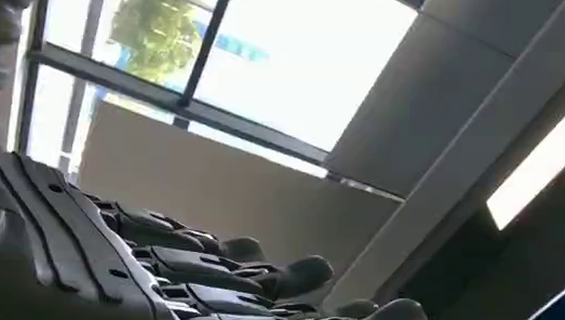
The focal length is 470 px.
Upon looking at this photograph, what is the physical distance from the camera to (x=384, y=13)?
312.6 centimetres

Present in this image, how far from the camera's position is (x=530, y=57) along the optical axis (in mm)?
2968

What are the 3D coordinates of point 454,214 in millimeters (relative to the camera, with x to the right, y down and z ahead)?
(1382, 439, 3669)

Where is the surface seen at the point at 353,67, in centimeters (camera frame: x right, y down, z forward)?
(52.0, -66.9, 336.1)

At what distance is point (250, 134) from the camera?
355.8cm

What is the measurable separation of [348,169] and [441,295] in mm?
1440

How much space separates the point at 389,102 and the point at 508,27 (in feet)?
3.037

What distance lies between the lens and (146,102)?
3393mm

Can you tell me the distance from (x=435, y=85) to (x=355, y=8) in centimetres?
78.8

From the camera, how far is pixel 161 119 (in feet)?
11.520

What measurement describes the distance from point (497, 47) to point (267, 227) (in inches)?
89.59

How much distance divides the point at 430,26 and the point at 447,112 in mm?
688

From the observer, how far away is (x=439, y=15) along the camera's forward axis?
9.750 feet

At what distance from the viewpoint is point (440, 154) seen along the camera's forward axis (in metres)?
3.570

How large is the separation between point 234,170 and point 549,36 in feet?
7.882

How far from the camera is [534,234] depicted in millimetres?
3260

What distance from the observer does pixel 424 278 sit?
3905 mm

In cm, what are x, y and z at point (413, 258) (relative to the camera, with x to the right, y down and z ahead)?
(113.2, 85.5, 397.4)
